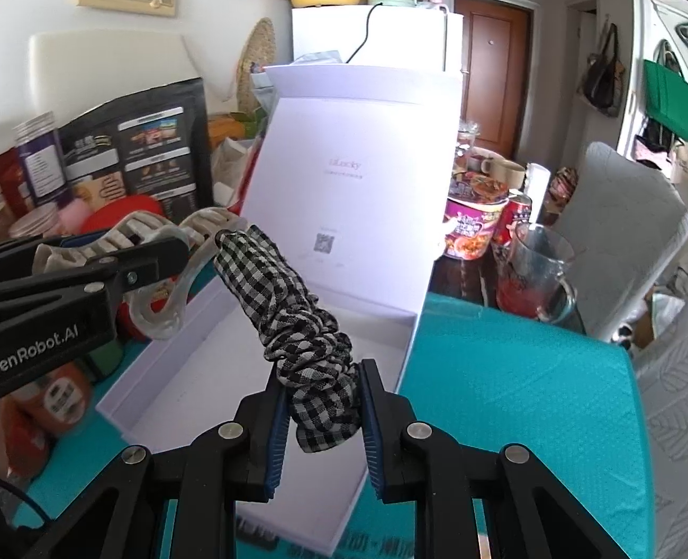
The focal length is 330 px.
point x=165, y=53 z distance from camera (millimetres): 435
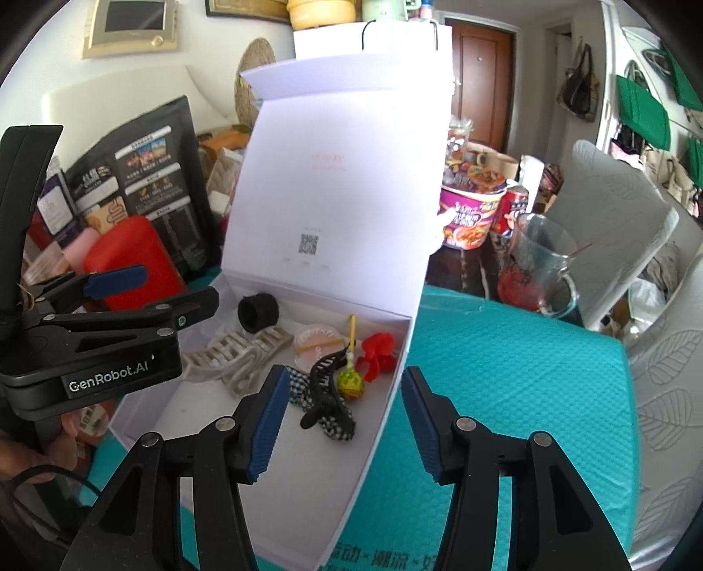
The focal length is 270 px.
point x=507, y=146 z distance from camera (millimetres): 2618
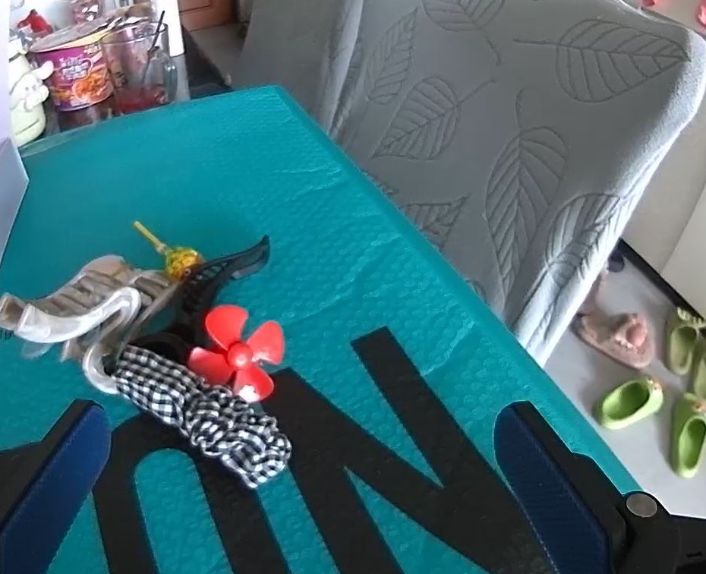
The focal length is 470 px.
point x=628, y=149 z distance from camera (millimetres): 321
